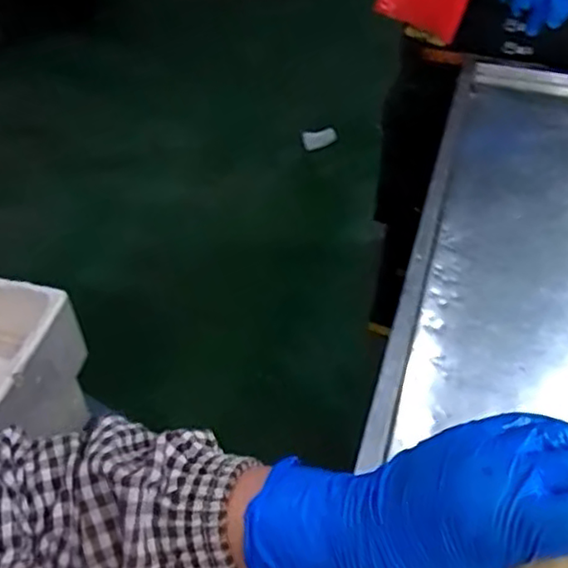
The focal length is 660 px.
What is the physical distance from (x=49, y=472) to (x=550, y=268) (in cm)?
64.5

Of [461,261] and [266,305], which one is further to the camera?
[266,305]

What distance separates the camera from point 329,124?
223.4cm

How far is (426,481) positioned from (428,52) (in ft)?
3.067

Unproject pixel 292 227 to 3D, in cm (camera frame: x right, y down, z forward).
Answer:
(3.1, -20.0, 232.7)

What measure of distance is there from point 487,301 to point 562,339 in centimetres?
9.0

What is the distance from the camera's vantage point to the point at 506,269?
2.653 feet

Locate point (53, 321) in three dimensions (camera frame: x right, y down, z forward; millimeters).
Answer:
(-393, 63, 1139)

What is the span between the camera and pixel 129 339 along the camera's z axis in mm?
2060

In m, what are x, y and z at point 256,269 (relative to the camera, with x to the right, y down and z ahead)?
(-0.082, -0.046, 1.977)

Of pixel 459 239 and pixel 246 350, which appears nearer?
pixel 459 239

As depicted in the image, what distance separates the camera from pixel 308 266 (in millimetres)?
1842

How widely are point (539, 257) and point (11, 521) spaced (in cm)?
68.3

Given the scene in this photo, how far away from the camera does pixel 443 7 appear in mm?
1106

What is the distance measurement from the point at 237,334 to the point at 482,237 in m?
1.090

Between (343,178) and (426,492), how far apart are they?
1.948 m

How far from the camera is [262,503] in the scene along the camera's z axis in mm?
317

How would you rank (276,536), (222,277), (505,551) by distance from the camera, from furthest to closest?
(222,277), (276,536), (505,551)

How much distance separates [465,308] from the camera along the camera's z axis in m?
0.772

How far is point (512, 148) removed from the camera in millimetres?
954

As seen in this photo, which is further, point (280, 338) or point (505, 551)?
point (280, 338)

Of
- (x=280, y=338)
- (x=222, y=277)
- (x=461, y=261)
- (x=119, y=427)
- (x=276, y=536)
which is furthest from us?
(x=222, y=277)

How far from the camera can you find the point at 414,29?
1.096m
